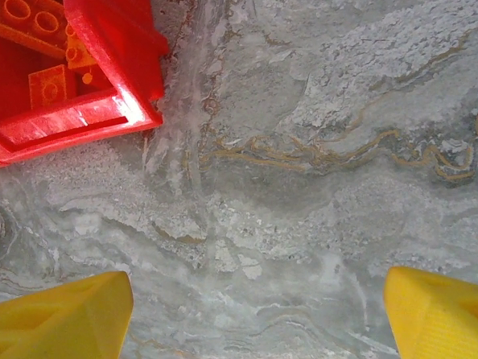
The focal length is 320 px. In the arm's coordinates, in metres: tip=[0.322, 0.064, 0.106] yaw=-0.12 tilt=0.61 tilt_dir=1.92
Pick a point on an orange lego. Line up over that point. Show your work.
Orange lego: pixel (52, 85)
Where the gripper would land: (305, 242)
Gap right in the image ≈ -0.166 m
Gap up in the image ≈ 0.105 m
Image right, in the arm's axes = (cos(yaw), sin(yaw)) = (cos(-0.12), sin(-0.12)) = (0.993, -0.120)
Image up, in the arm's axes = (-sin(yaw), cos(yaw)) = (0.120, 0.993)
Move = gap right × image right + gap up × image up = -0.166 × (0.993, -0.120) + 0.105 × (0.120, 0.993) = (-0.152, 0.124) m
Target = tip + move = (0.322, 0.064) + (-0.152, 0.124) = (0.170, 0.188) m
Distance to move = √((-0.152)² + 0.124²) = 0.196 m
Lined up before the move (within 0.02 m)? 0.196 ≥ 0.02, so no
